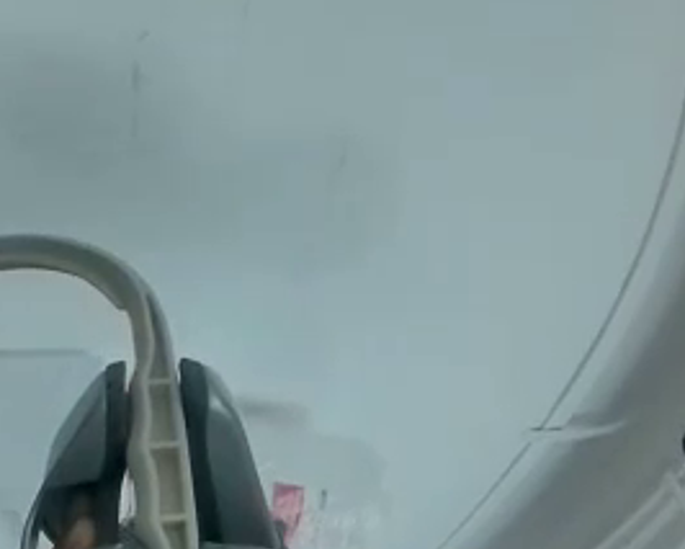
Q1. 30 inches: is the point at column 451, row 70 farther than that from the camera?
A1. no

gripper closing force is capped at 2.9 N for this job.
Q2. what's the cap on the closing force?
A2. the closing force is capped at 2.9 N.

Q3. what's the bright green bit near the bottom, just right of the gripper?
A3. it's not green, it's pinkish red.

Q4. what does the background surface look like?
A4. it's a smooth, pale blue-grey surface with a few faint smudges and marks.

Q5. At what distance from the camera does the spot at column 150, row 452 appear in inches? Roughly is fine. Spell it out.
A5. four inches

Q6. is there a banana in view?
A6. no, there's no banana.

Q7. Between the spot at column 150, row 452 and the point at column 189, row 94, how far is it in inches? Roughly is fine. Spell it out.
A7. nineteen inches

